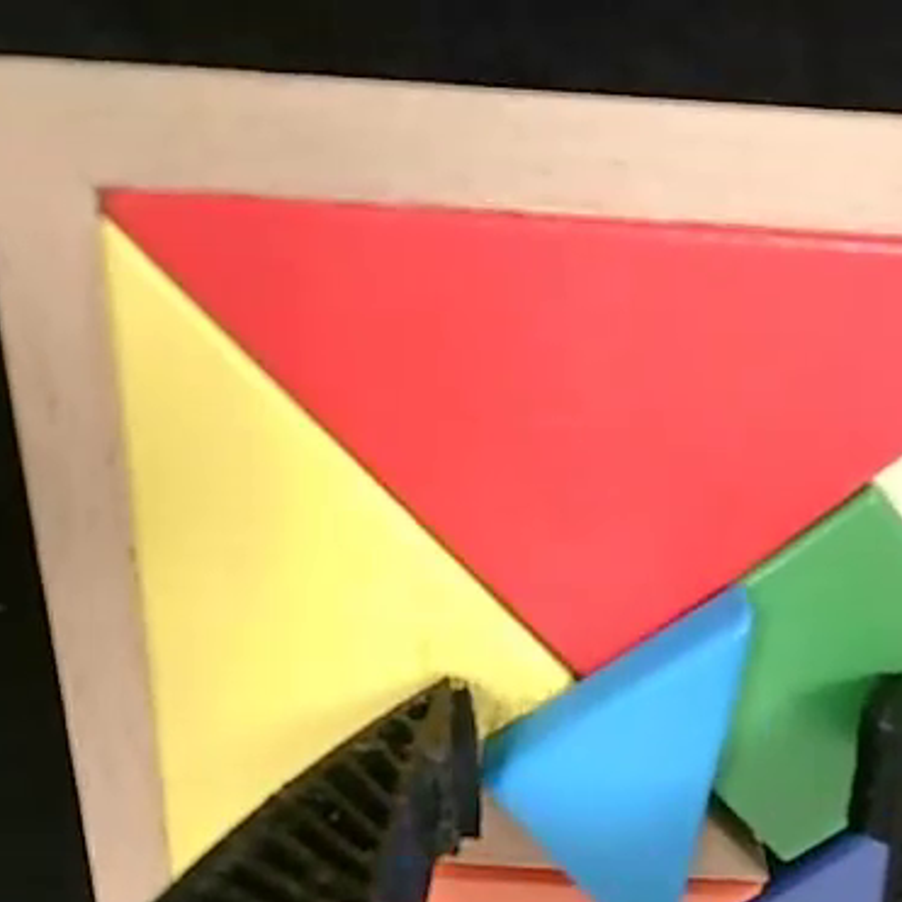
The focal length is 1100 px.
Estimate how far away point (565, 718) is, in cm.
11.9
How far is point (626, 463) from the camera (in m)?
0.111
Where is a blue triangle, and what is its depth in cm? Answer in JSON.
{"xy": [621, 769], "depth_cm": 12.0}
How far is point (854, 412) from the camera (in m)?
0.108
